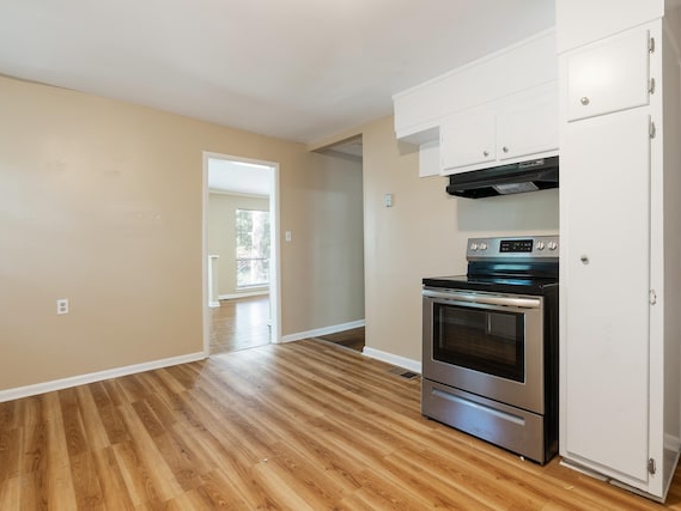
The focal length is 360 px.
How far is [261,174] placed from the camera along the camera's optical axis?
6.33 metres

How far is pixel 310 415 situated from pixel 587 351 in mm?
1712

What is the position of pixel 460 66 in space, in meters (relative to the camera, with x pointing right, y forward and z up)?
(0.87, 2.60, 1.37)

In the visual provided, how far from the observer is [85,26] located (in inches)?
88.8

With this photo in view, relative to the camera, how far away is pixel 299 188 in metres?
4.62

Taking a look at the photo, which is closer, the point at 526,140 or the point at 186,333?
the point at 526,140

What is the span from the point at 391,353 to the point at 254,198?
636 centimetres

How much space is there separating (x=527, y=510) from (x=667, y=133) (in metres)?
1.77

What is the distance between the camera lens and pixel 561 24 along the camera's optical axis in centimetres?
178

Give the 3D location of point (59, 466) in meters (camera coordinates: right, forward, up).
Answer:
(-1.49, 1.98, -1.12)

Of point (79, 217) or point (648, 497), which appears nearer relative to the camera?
point (648, 497)

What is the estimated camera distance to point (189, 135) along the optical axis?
3.80 meters

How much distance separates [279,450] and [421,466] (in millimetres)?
790

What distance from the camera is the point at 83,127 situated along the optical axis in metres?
3.22

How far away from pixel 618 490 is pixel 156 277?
377 cm

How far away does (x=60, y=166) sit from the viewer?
3.13 m

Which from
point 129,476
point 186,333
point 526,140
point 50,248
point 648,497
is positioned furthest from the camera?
point 186,333

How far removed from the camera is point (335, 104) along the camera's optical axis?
3.40 metres

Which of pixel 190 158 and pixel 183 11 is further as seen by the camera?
pixel 190 158

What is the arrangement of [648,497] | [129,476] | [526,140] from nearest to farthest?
1. [648,497]
2. [129,476]
3. [526,140]

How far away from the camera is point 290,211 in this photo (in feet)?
14.9

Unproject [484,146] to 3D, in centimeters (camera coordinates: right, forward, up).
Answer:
(98, 243, 74)

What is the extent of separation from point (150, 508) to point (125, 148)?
9.83ft
